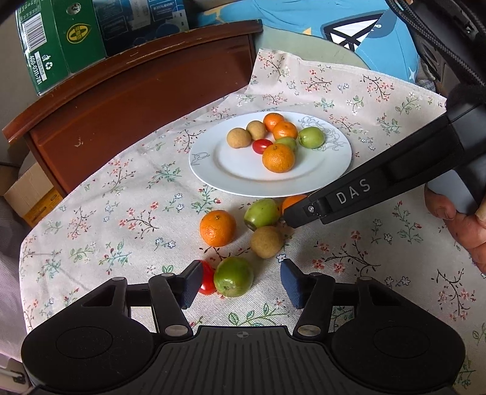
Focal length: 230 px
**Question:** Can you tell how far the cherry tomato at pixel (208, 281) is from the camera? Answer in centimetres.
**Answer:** about 16.6 cm

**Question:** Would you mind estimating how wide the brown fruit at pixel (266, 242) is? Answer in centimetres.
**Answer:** about 2.6 cm

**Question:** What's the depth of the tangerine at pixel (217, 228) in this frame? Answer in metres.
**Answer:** about 0.189 m

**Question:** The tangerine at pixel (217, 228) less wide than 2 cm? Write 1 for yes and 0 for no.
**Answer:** 0

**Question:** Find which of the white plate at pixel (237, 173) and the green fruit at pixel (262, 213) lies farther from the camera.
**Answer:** the white plate

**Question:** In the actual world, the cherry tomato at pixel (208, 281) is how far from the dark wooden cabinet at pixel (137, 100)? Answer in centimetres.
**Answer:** about 30.0 cm

